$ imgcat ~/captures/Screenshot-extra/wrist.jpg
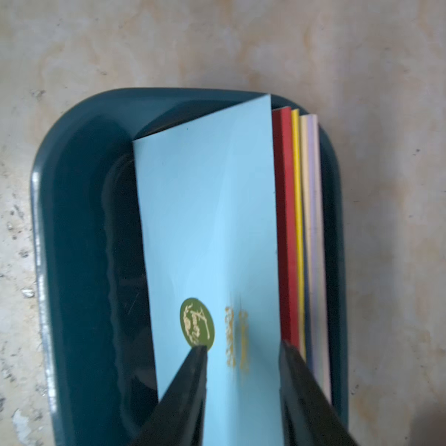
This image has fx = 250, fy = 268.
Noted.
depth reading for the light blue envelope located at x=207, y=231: 11.8 centimetres
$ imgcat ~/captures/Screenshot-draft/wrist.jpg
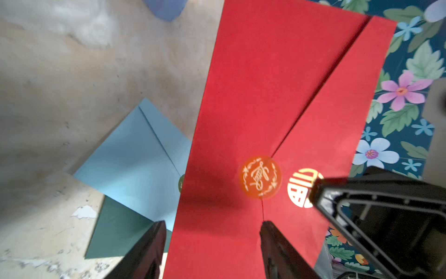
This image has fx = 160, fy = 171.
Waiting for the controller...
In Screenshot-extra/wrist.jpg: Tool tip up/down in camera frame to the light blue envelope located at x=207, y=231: up
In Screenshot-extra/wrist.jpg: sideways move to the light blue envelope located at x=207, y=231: 1.4 centimetres left
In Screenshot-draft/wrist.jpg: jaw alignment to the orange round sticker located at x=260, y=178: 3.3 centimetres right, 1.3 centimetres up
